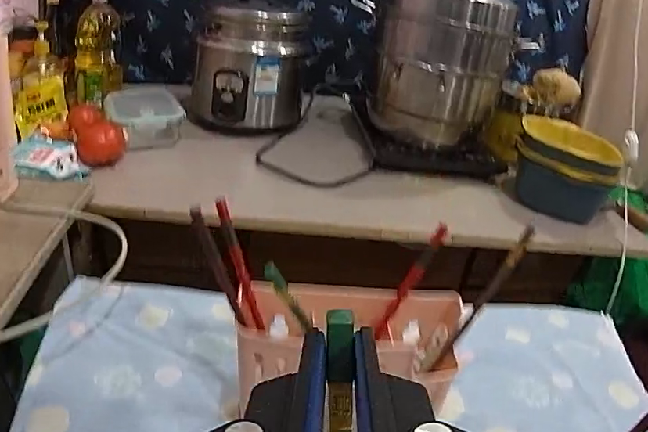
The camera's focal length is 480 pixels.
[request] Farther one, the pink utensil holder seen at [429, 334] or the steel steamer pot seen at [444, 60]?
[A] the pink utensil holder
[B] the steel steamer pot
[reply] B
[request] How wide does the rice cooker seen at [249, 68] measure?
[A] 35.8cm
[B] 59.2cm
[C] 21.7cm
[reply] C
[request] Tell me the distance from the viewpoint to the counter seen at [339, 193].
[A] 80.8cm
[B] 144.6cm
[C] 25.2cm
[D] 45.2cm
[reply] A
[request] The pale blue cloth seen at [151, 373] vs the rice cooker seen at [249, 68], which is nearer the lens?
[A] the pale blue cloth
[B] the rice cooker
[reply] A
